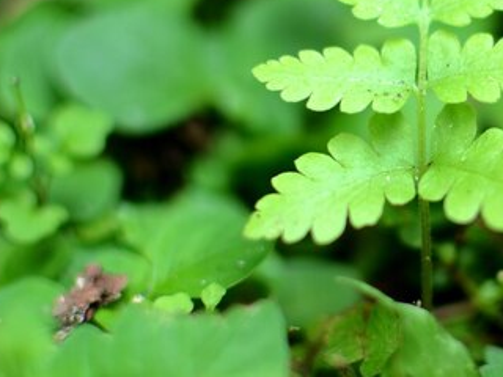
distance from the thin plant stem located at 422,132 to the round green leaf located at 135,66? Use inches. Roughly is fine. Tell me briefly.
About 3 inches, straight-line.
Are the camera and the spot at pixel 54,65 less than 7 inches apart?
no
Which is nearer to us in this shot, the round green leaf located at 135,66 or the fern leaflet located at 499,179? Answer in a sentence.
The fern leaflet is closer.
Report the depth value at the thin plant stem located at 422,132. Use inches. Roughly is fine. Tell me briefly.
Somewhere near 8 inches.
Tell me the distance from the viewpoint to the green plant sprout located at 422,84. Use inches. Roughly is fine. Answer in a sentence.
The depth is 8 inches.
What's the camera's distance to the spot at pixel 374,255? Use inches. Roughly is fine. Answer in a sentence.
The camera is 10 inches from the spot at pixel 374,255.
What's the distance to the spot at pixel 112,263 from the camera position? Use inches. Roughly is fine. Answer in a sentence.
The spot at pixel 112,263 sits about 9 inches away.
